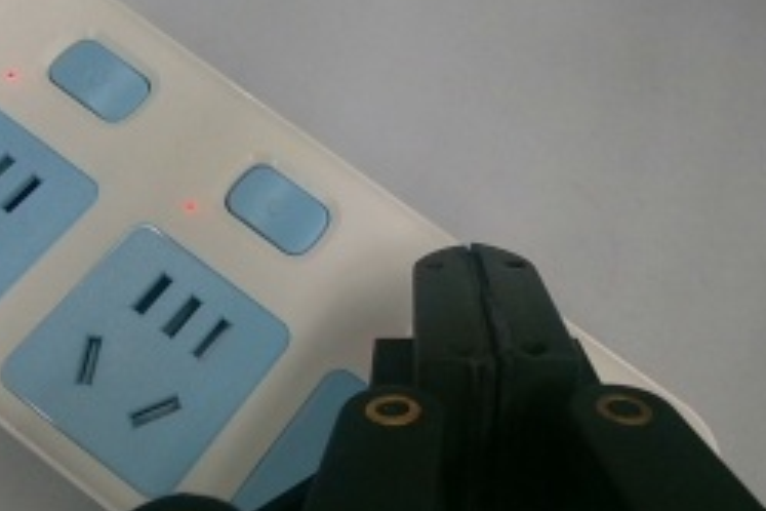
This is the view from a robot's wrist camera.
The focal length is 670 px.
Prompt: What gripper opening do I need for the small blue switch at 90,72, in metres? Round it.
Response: 0.01m

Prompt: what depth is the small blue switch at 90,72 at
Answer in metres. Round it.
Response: 0.13m

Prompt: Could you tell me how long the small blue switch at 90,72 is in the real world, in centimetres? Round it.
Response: 2cm

